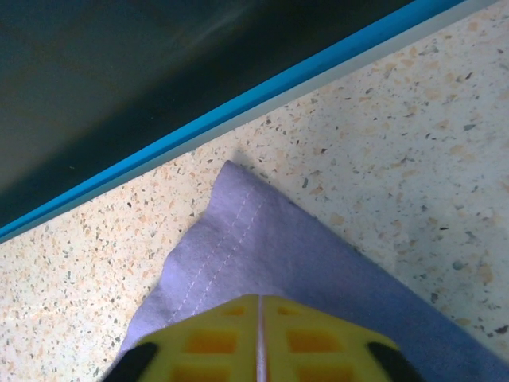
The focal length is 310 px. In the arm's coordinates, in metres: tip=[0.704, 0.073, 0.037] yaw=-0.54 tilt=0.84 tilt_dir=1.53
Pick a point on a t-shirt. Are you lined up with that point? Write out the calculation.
T-shirt: at (262, 246)
Going straight down, the gripper lands at: (280, 305)
Offset right in the image ≈ -0.006 m
Offset up in the image ≈ 0.020 m
Image right, in the arm's axes = (cos(yaw), sin(yaw)) = (cos(-0.54), sin(-0.54)) = (0.858, -0.514)
Image up, in the arm's axes = (-sin(yaw), cos(yaw)) = (0.514, 0.858)
Move = offset right * image right + offset up * image up = -0.006 * (0.858, -0.514) + 0.020 * (0.514, 0.858) = (0.005, 0.020) m
Target = tip + move = (0.704, 0.073) + (0.005, 0.020) = (0.709, 0.093) m
Distance to move = sqrt(0.005^2 + 0.020^2) = 0.021 m
Lined up (within 0.02 m)? 0.021 >= 0.02, so no
